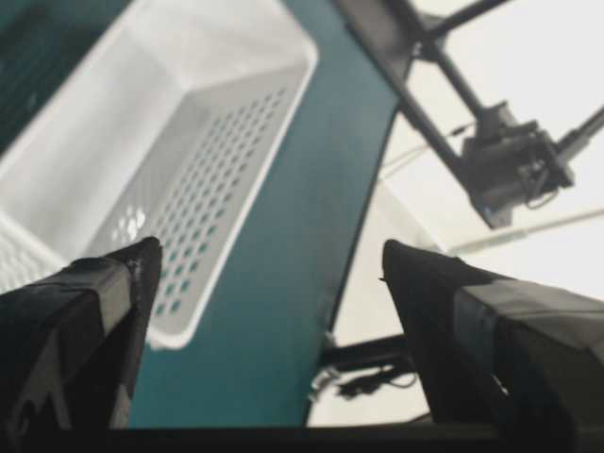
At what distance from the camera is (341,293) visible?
649 mm

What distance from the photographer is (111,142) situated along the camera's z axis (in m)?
0.49

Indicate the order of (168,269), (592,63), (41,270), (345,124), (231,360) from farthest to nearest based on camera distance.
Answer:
1. (592,63)
2. (345,124)
3. (231,360)
4. (168,269)
5. (41,270)

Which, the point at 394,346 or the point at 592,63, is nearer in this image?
the point at 394,346

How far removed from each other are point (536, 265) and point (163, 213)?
1.69 metres

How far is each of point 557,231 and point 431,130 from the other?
46.19 inches

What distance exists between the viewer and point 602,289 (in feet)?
5.99

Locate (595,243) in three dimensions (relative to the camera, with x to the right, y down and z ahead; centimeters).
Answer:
(90.6, 5.7, 178.0)

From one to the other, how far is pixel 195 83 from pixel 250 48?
72 mm

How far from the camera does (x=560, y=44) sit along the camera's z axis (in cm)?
145.2

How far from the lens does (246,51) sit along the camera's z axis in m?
0.53

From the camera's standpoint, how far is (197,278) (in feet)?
1.26

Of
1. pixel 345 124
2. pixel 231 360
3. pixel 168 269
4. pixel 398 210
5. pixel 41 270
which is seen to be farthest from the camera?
pixel 398 210

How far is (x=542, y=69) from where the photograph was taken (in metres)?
1.51

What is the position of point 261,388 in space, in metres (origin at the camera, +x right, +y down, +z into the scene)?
(-0.025, 0.146, 0.535)

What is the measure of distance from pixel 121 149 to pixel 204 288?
18.2 centimetres

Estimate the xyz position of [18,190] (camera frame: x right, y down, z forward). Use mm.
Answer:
(-191, -24, 423)

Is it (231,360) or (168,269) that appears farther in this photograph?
(231,360)

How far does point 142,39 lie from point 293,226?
0.23m

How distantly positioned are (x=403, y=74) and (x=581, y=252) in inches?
49.00

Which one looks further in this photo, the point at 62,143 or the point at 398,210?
the point at 398,210

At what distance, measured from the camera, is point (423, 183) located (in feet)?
6.41

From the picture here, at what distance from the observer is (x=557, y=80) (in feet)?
4.99
